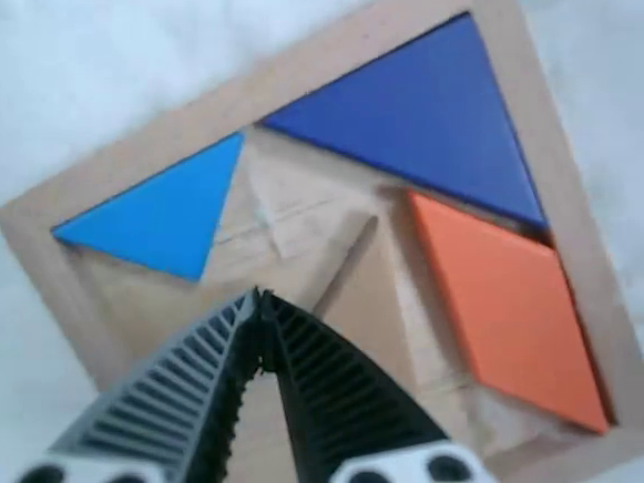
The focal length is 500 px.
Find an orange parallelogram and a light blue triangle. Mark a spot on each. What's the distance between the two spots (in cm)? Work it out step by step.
Orange parallelogram: at (511, 308), depth ~ 11.3 cm
Light blue triangle: at (162, 218), depth ~ 11.2 cm
Offset in the image plane ~ 8.1 cm
Depth offset = 11.3 - 11.2 = 0.1 cm
Distance = sqrt(offset in the image plane**2 + depth offset**2) = sqrt(8.1**2 + 0.1**2) = 8.1 cm
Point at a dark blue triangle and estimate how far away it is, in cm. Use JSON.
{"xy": [414, 130], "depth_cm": 10.8}
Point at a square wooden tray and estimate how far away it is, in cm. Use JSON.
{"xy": [300, 65], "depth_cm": 10.6}
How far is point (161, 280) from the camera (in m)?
0.122
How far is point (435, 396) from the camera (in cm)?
12.7
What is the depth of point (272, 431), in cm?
12.9
